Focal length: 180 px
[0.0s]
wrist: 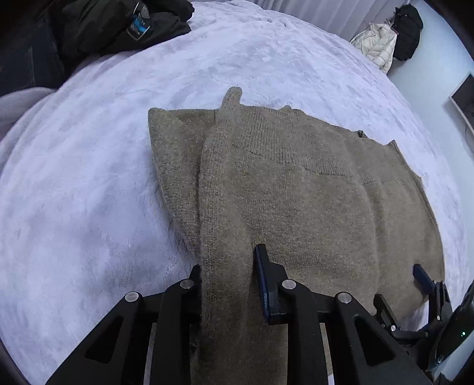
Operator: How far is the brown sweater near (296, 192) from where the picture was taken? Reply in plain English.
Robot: Depth: 0.150m.
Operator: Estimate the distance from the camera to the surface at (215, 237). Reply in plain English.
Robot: Around 0.104m.
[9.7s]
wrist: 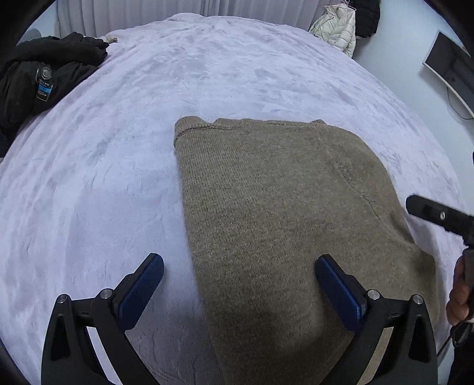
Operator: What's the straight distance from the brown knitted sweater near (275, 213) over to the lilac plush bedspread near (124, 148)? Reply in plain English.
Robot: Looks like 0.167m.
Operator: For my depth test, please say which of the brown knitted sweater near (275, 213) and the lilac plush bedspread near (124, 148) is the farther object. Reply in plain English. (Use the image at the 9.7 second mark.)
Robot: That would be the lilac plush bedspread.
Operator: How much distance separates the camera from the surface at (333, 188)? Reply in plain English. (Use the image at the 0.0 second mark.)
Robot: That's 0.162m.
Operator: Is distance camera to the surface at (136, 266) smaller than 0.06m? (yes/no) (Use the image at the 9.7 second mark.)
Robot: no
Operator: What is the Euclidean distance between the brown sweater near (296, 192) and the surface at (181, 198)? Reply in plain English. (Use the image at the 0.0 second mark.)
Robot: That's roughly 0.093m.
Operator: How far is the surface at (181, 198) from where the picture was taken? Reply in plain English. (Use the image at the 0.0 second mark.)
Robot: Around 0.123m.
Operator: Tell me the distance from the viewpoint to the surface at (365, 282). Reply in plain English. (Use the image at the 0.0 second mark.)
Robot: It's about 0.128m away.
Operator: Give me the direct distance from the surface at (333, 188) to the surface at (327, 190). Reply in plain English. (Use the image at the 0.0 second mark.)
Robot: That's roughly 0.008m.
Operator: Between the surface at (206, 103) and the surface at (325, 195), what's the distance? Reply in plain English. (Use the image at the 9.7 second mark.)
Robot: Around 0.177m, point to point.
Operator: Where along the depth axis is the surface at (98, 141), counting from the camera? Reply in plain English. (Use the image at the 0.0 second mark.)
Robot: Maybe 0.144m.
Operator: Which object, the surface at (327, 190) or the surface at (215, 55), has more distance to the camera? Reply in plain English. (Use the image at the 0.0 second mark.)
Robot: The surface at (215, 55) sits farther back.
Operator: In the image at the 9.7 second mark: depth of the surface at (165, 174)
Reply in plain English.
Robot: Roughly 0.155m.
